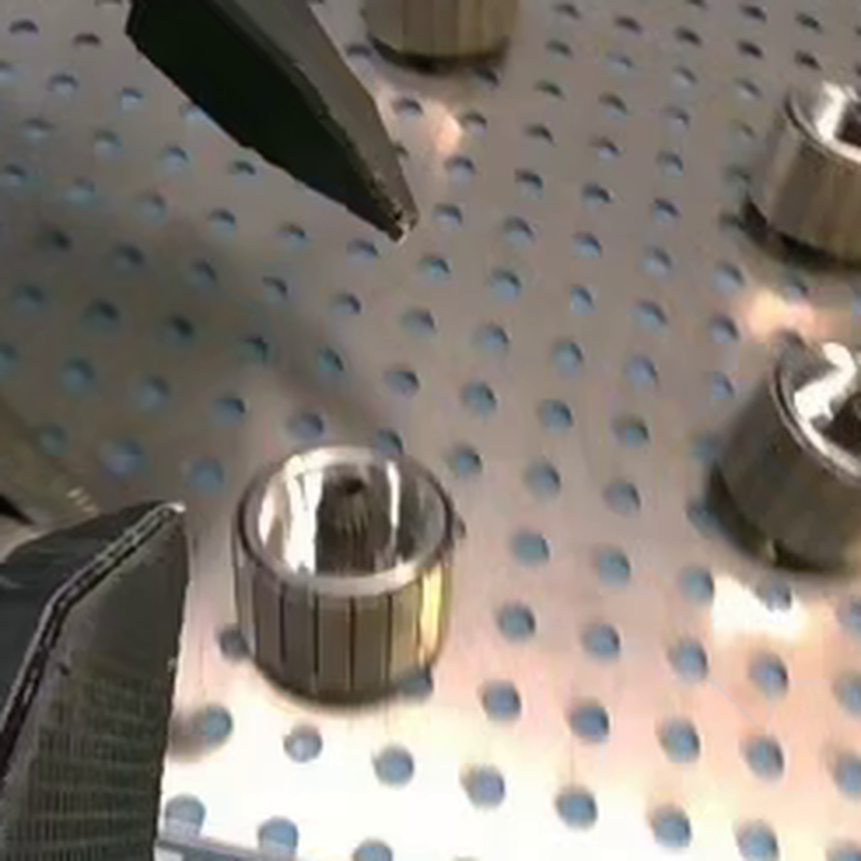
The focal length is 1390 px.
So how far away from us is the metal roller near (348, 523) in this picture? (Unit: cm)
22.1 cm or so.
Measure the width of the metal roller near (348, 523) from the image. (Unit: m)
It measures about 0.033 m.
